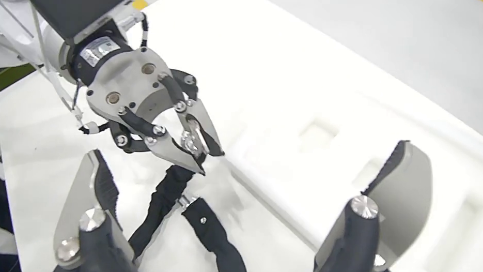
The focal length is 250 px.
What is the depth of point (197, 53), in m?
0.47
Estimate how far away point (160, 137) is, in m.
0.20
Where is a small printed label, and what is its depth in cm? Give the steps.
Pixel: (101, 47)
Endpoints: (85, 59), (112, 40)
Apparent size = sqrt((112 - 85)^2 + (59 - 40)^2) = 33 px
Real size ≈ 2.9 cm
Depth = focal length * real size / apparent size = 250 * 2.9 / 33 = 22.0 cm
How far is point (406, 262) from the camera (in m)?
0.22
